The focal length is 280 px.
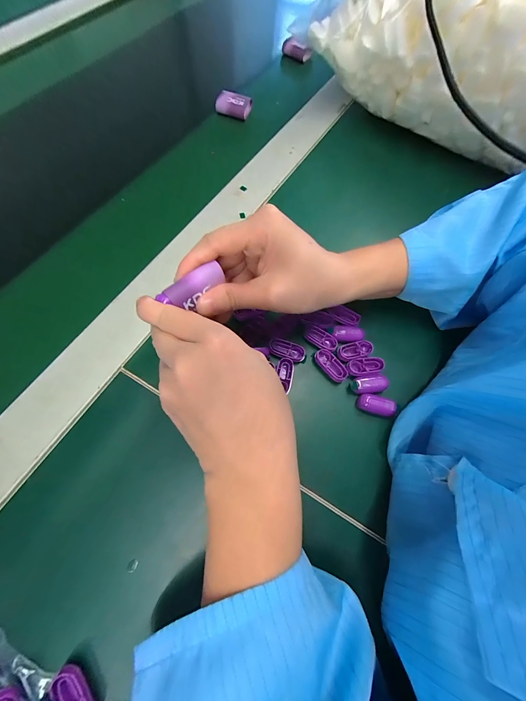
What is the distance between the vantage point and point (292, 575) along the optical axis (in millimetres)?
137

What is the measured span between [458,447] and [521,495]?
0.042m

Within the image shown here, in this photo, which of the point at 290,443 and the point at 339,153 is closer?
the point at 290,443

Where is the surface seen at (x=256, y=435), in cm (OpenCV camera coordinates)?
(-0.4, 4.6, 15.3)

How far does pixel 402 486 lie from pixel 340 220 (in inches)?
12.86

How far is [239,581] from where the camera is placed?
0.133 m

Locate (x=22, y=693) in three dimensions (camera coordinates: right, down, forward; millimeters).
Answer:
(-141, 201, 164)

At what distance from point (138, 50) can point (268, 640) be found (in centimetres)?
74.4

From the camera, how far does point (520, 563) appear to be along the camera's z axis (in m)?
0.116

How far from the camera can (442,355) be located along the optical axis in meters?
0.280

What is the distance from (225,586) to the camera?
0.442 ft

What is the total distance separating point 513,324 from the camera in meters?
0.212

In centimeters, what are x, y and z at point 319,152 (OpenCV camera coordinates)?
(7.5, -26.2, 36.9)

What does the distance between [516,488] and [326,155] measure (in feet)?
1.324

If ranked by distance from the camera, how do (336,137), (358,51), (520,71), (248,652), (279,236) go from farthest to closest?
(336,137)
(358,51)
(520,71)
(279,236)
(248,652)

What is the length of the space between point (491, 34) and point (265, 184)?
0.245 m

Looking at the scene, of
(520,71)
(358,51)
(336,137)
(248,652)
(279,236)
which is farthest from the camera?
(336,137)

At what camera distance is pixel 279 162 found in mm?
356

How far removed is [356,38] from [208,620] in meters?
0.516

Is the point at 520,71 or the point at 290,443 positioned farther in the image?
the point at 520,71

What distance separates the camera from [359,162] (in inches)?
14.80

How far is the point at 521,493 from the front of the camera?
0.143 meters

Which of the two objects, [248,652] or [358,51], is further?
[358,51]
